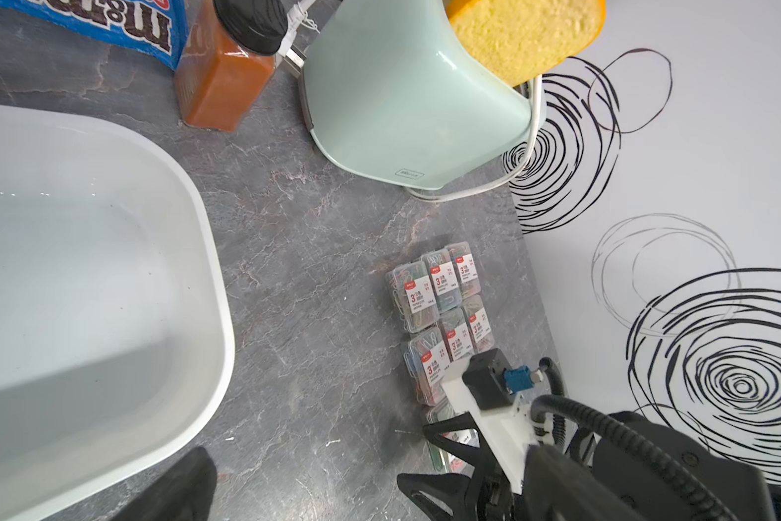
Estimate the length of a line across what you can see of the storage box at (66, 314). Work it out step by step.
Physical size ≈ 16.6 cm
Endpoints: (66, 114), (66, 508)
Size in pixels = 508 - 114 = 394 px
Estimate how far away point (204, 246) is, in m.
0.19
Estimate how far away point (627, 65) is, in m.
0.57
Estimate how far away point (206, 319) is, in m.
0.20
